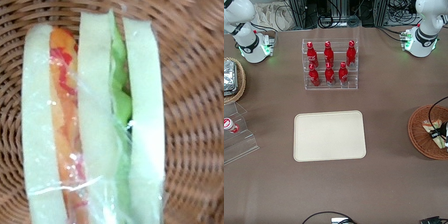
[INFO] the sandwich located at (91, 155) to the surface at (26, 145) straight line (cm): 2.2
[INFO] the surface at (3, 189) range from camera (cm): 25.0
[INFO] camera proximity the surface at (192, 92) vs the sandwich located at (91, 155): sandwich located at (91, 155)
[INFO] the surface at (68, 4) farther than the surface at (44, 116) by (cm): 7.8
